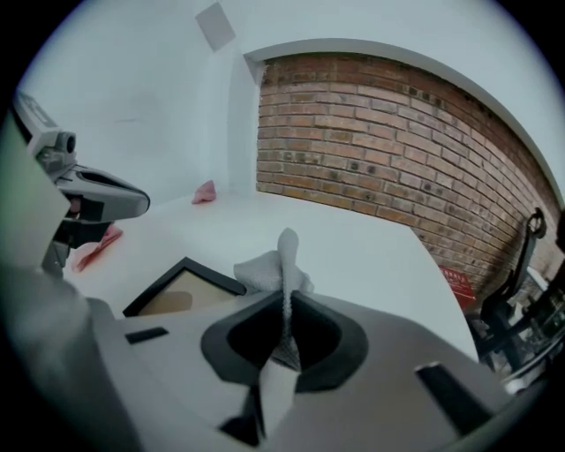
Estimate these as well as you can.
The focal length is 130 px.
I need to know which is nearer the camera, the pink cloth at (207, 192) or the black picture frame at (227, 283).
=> black picture frame
